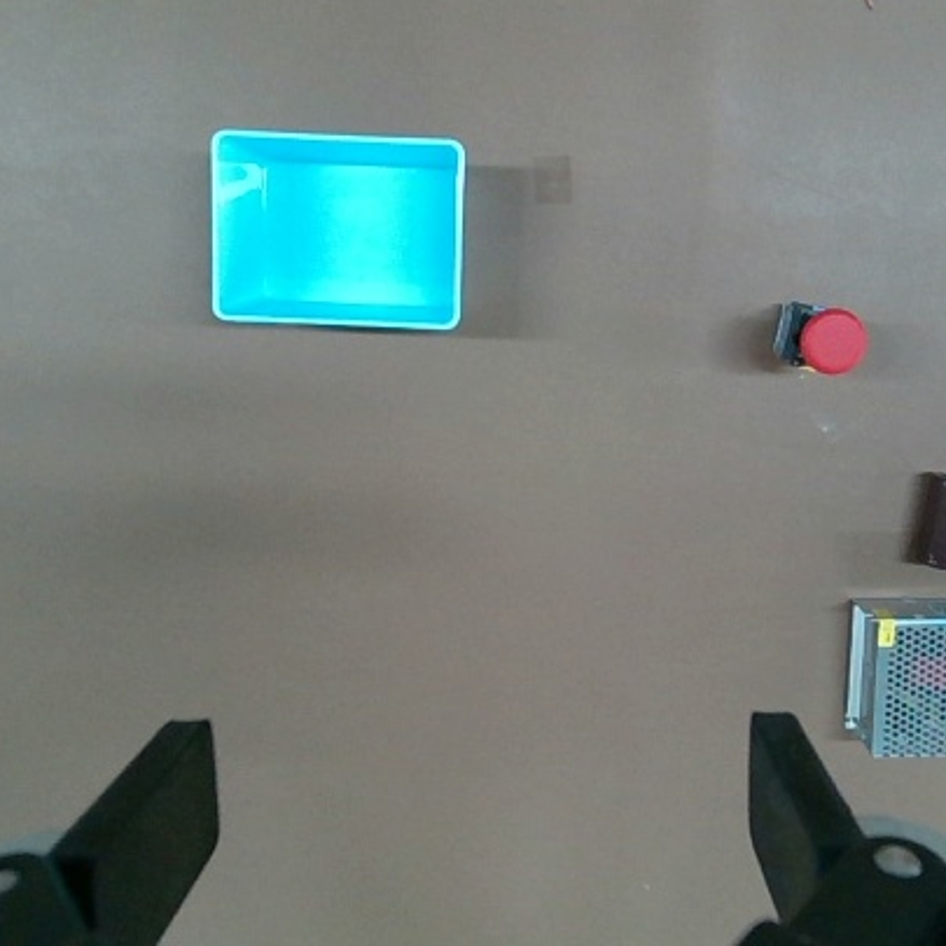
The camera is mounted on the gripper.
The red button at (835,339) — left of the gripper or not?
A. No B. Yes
A
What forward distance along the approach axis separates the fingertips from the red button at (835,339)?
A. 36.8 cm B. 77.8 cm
A
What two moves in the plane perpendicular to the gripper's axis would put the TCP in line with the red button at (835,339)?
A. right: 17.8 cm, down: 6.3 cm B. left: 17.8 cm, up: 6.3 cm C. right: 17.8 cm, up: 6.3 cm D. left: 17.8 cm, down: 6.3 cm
C
